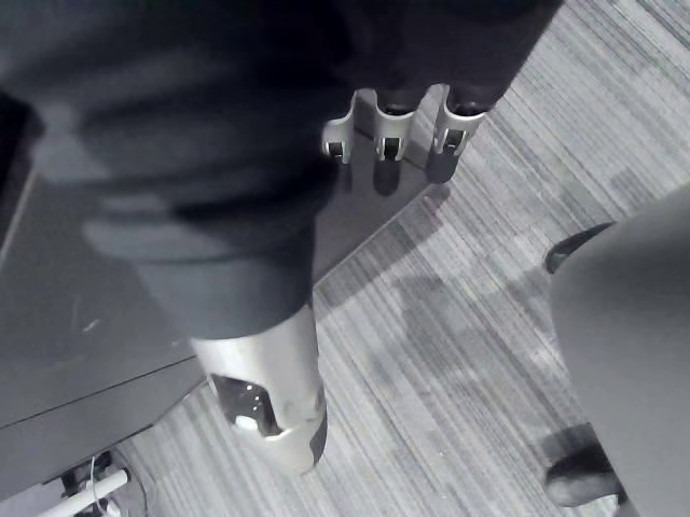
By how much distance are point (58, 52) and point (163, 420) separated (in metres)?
1.290

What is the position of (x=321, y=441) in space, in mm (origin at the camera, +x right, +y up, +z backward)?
(-7, -76, -141)

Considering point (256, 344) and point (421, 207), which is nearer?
point (256, 344)

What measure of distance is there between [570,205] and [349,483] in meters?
0.700

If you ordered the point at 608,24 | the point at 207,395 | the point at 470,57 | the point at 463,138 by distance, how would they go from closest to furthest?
the point at 470,57 → the point at 463,138 → the point at 608,24 → the point at 207,395

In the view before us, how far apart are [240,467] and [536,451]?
73.1 cm

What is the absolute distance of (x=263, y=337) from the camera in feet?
0.275

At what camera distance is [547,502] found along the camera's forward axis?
53.4 centimetres

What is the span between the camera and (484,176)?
0.575 metres

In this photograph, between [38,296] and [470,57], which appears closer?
[470,57]

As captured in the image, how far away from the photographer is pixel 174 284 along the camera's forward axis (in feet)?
0.251

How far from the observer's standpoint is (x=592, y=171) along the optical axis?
0.502m

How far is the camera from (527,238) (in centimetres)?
54.4

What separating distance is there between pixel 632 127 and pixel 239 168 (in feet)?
2.134

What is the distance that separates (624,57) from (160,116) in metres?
0.702

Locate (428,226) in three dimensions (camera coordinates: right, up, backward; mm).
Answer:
(174, 80, -622)

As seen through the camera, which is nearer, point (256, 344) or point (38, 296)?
point (256, 344)

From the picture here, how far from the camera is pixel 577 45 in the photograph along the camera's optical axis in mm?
512

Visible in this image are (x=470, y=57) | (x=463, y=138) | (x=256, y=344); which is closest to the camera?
(x=470, y=57)

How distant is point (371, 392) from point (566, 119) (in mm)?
606

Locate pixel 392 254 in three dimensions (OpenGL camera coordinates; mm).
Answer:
(112, 28, -655)

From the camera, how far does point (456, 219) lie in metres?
0.597

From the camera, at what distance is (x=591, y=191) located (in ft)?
1.651
